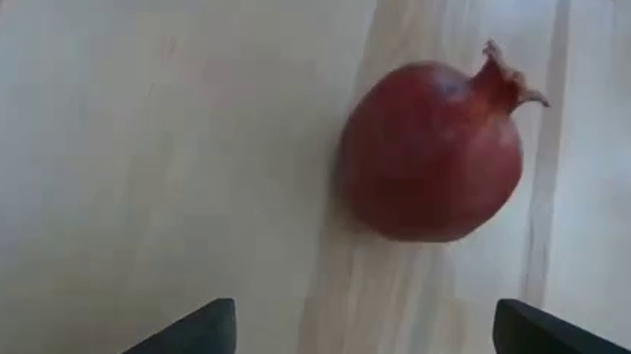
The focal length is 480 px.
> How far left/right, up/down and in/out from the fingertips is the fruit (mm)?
13 right; 36 up; 16 forward
